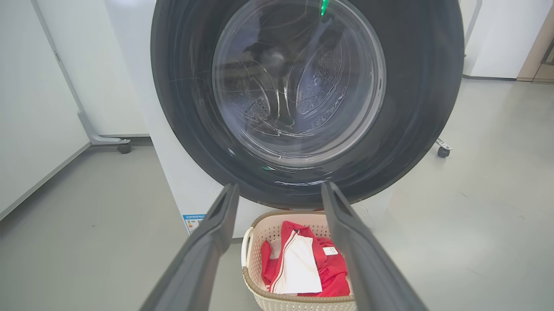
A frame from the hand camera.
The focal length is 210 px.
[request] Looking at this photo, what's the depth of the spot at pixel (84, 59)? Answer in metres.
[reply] Roughly 0.76 metres from the viewpoint.
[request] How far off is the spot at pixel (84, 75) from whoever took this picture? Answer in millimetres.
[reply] Depth: 790 millimetres.
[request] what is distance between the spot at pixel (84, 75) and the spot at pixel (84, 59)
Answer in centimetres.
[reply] Best guess: 7 centimetres.
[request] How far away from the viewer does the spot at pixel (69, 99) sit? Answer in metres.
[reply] The depth is 0.81 metres.
